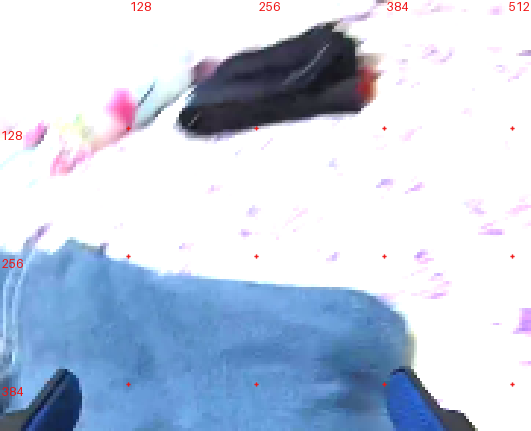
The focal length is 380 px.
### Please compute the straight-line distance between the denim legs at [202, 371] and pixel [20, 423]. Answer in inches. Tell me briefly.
roughly 3.1 inches

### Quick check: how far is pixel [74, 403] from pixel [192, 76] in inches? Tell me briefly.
Roughly 34.6 inches in a straight line.

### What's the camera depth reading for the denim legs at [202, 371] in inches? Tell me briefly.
Somewhere near 5.3 inches.

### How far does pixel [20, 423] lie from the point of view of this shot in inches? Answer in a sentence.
Pixel [20, 423] sits about 2.6 inches away.

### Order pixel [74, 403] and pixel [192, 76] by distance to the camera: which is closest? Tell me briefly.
Pixel [74, 403].

